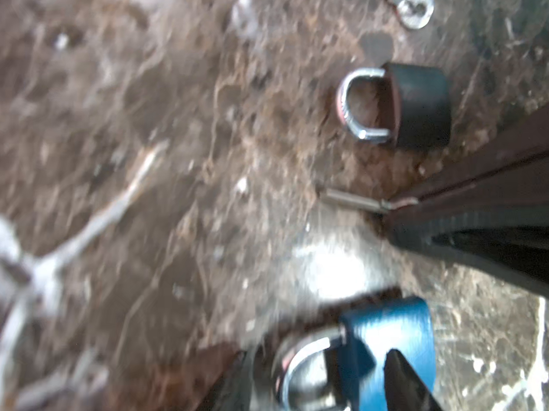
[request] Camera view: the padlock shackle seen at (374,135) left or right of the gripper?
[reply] right
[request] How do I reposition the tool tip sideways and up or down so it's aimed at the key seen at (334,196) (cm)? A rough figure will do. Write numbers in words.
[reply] right one centimetre, up four centimetres
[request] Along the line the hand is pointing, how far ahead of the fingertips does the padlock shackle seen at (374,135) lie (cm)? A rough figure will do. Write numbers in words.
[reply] five centimetres
